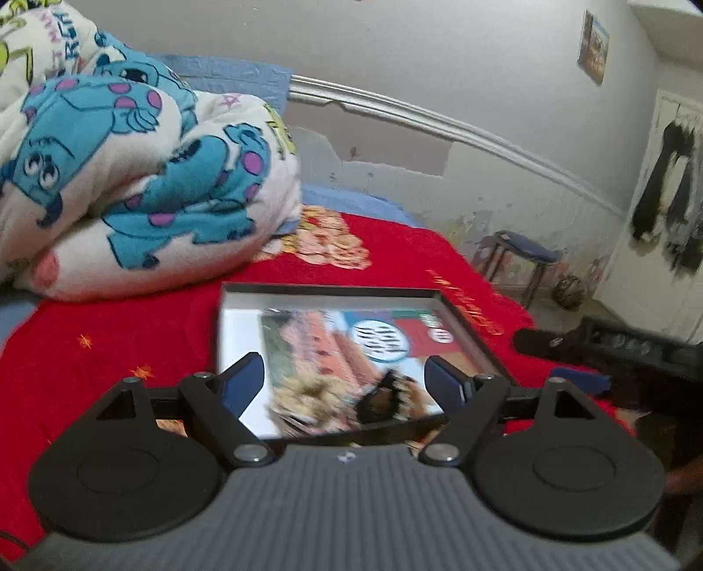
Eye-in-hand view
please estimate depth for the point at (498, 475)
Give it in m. 0.05m or so.
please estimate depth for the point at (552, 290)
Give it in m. 2.08m or so.
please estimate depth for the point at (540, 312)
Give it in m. 1.83m or so.
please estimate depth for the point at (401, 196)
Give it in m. 1.37m or so.
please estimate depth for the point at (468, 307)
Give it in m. 0.54m or so.
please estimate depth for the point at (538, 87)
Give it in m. 1.26m or so.
